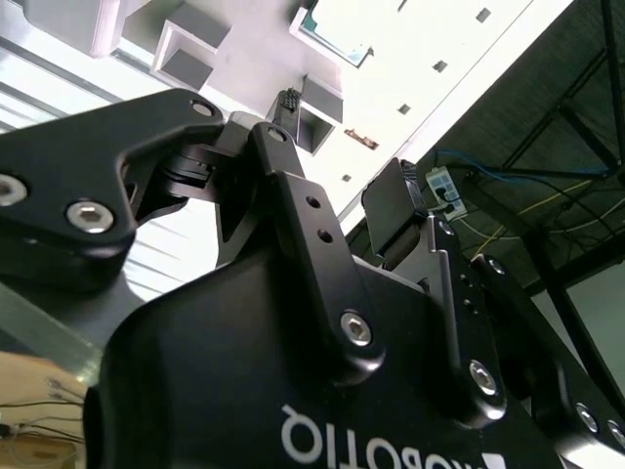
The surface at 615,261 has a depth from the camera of 125.5 centimeters.
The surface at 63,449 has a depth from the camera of 122.0 centimeters.
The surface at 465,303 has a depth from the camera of 9.4 centimeters.
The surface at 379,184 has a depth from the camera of 16.4 centimeters.
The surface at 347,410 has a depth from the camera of 6.5 centimeters.
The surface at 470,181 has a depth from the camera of 132.3 centimeters.
